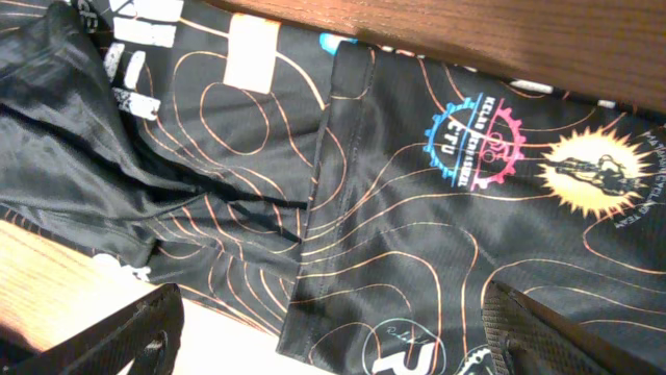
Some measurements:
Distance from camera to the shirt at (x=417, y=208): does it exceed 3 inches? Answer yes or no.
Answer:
yes
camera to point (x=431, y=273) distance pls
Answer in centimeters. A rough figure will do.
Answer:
About 17 centimeters.
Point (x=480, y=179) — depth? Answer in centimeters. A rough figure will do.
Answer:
Around 15 centimeters.
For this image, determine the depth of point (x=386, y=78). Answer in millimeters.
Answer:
The camera is 158 millimeters from point (x=386, y=78).
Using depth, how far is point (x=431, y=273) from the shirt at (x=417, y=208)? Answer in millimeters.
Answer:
I'd say 37 millimeters.
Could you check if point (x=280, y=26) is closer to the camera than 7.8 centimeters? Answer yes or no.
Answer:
no
